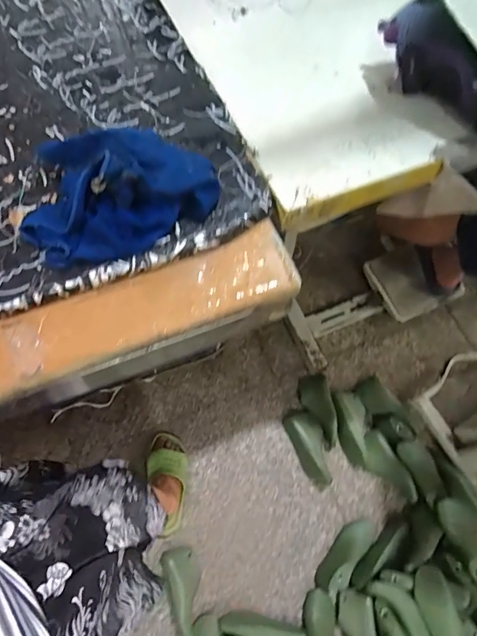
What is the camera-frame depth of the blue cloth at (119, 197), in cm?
42.4
